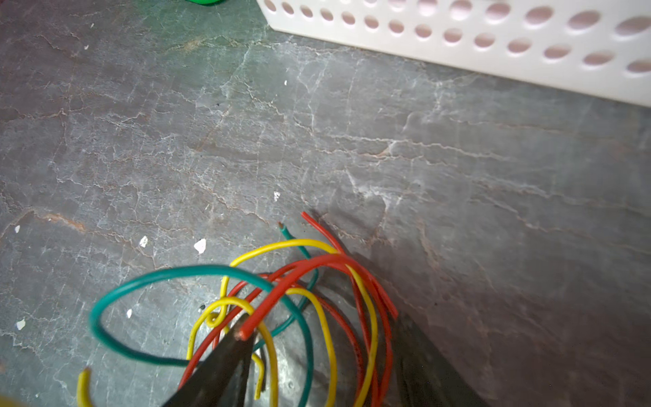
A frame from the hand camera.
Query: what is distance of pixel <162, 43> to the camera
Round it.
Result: 8 in.
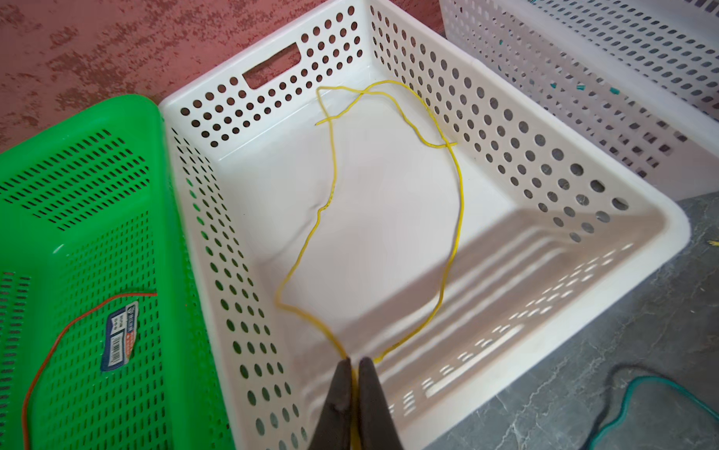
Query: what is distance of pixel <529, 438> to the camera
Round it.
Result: 7 in.
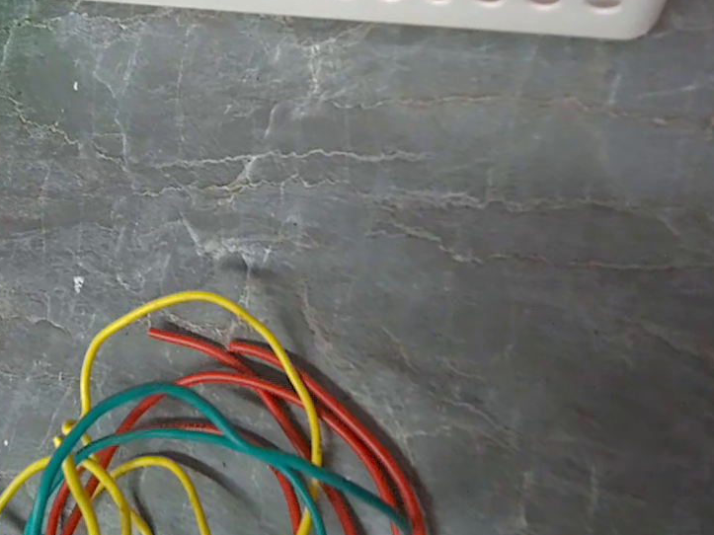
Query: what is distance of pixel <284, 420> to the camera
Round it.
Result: 8 in.
